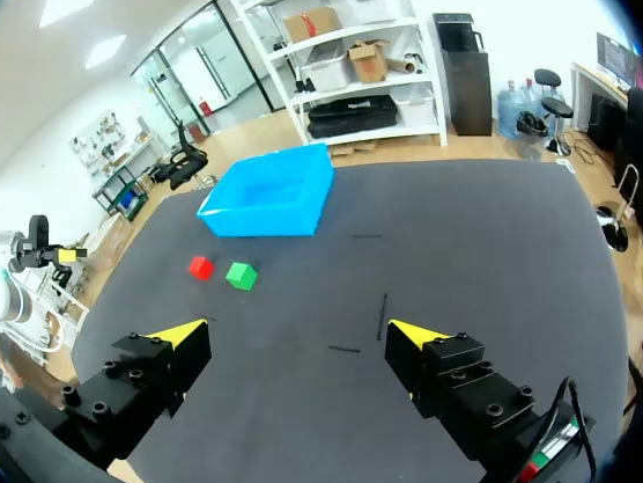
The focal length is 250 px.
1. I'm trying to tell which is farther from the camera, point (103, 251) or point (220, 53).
Point (220, 53)
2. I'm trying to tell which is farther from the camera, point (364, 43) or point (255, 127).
Point (255, 127)
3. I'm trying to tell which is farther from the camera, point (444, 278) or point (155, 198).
Point (155, 198)
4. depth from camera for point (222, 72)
297 centimeters
